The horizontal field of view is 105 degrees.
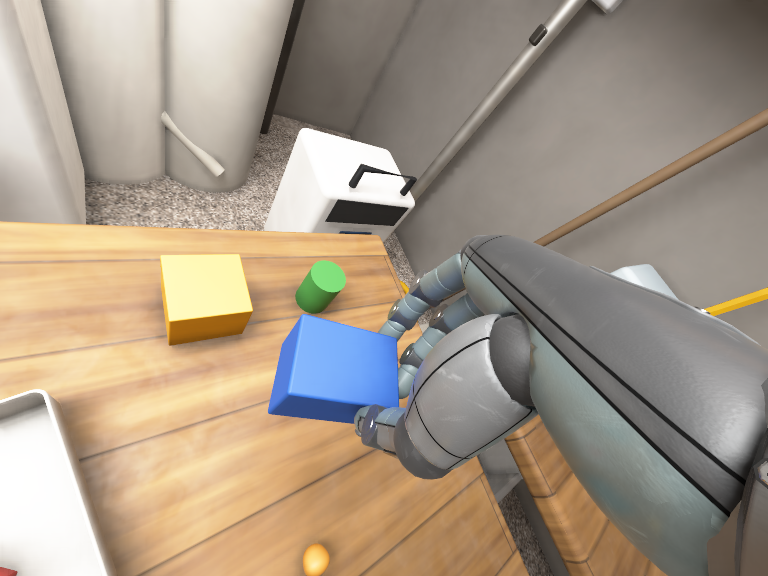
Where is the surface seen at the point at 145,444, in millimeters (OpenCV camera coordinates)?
(-266, 174, 330)

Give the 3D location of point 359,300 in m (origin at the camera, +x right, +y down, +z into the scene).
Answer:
(-0.049, 0.025, 0.592)

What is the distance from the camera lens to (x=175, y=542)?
306 millimetres

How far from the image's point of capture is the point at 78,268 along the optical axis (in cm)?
37.7

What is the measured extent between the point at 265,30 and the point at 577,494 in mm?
1619

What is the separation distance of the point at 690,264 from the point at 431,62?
5.350 feet

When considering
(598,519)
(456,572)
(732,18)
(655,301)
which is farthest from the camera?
(732,18)

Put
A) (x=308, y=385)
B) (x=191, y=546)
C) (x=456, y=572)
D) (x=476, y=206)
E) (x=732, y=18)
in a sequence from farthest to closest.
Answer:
(x=476, y=206) > (x=732, y=18) > (x=456, y=572) > (x=191, y=546) > (x=308, y=385)

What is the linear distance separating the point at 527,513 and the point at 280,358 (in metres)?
1.88

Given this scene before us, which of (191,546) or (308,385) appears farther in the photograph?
(191,546)

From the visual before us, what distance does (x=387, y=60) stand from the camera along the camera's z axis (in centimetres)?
201.5

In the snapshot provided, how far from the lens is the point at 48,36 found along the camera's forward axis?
31.97 inches

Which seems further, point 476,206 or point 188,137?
point 476,206

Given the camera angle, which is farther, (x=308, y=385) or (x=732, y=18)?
(x=732, y=18)

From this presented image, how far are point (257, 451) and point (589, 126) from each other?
151.1cm

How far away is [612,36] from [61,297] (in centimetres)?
171.1

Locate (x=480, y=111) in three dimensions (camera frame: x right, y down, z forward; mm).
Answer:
(432, -791, 1329)

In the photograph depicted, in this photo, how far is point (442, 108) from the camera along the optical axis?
1704mm

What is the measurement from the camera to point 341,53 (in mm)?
1871

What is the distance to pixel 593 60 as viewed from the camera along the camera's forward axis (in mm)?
1142

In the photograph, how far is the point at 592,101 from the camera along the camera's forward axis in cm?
115.5

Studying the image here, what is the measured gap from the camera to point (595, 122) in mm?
1153

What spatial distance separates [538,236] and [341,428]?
4.159 ft
